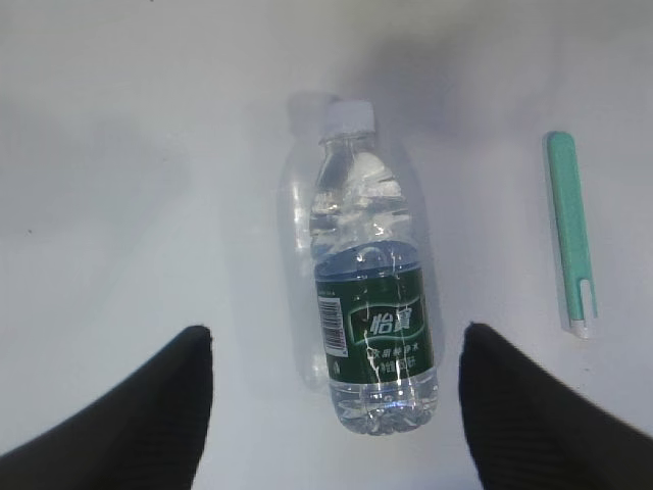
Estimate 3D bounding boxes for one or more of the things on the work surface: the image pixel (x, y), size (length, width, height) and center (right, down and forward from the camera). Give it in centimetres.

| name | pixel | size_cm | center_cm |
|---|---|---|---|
| clear plastic water bottle | [377, 333] | [17.4, 5.6, 5.8] | [2.0, 0.8, 28.4] |

